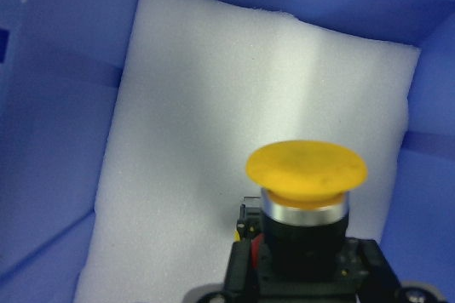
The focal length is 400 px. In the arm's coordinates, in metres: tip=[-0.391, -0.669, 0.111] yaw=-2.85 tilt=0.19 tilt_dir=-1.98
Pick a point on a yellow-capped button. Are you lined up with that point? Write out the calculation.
Yellow-capped button: at (302, 171)
Going straight down, the gripper lands at: (303, 263)
Gap right in the picture ≈ -0.004 m
Gap up in the picture ≈ 0.039 m
Picture right, in the arm's axes = (cos(yaw), sin(yaw)) = (cos(-2.85), sin(-2.85)) = (-0.958, -0.287)
Picture up, in the arm's axes = (-sin(yaw), cos(yaw)) = (0.287, -0.958)
Move = gap right × picture right + gap up × picture up = -0.004 × (-0.958, -0.287) + 0.039 × (0.287, -0.958) = (0.015, -0.036) m
Target = tip + move = (-0.391, -0.669) + (0.015, -0.036) = (-0.376, -0.705) m
Distance to move = √(0.015² + (-0.036)²) = 0.039 m
Lined up (within 0.02 m)? 0.039 ≥ 0.02, so no
